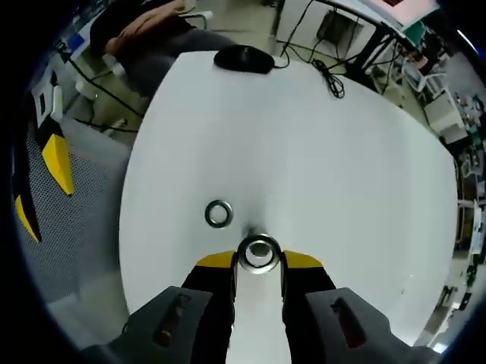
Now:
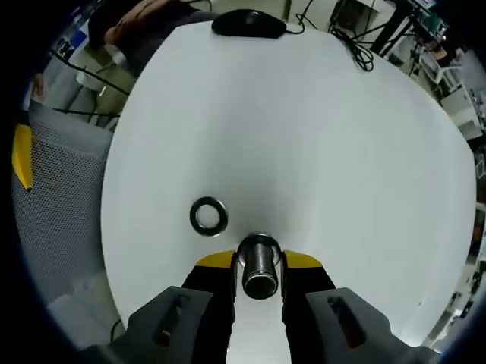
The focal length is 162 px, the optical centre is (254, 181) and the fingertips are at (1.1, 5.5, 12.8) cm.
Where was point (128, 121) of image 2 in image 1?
[146, 137]
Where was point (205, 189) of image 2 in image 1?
[216, 195]
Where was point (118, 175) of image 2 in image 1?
[138, 182]
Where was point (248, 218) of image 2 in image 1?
[250, 219]
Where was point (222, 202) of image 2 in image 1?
[230, 205]
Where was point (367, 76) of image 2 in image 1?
[340, 102]
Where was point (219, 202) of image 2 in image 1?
[227, 204]
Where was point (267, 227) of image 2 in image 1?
[268, 228]
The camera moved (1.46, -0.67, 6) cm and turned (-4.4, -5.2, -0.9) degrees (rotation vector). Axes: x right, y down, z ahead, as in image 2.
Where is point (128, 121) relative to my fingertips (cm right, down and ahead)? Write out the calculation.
Same point in image 1: (146, 137)
Lens distortion: too large to triangulate
Estimated depth: about 15.2 cm
Right of the camera: about -16.5 cm
Down from the camera: about -7.8 cm
Offset = (right, down, depth) - fingertips = (-16.5, -7.8, 15.2) - (1.1, 5.5, 12.8) = (-17.6, -13.3, 2.4) cm
Between the fingers? no
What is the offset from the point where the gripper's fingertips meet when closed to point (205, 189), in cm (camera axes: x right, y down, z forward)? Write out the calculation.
Same point in image 1: (216, 195)
Lens distortion: small
Without the rotation = (216, 195) rotated by (4.4, 5.2, 0.9) degrees = (231, 182)
Parallax in x = 231 - 205 = 26 px
Pixels from centre = 231 - 254 = -23 px
Depth = (focal length * move right - pixels from centre * move ahead) / parallax = (162 * 1.46 - (-23) * 6) / 26 = (236.52 - (-138)) / 26 = 374.52 / 26 = 14.4 cm
Right of the camera: about -4.5 cm
Down from the camera: about 0.8 cm
Offset = (right, down, depth) - fingertips = (-4.5, 0.8, 14.4) - (1.1, 5.5, 12.8) = (-5.6, -4.7, 1.6) cm
Between the fingers? no
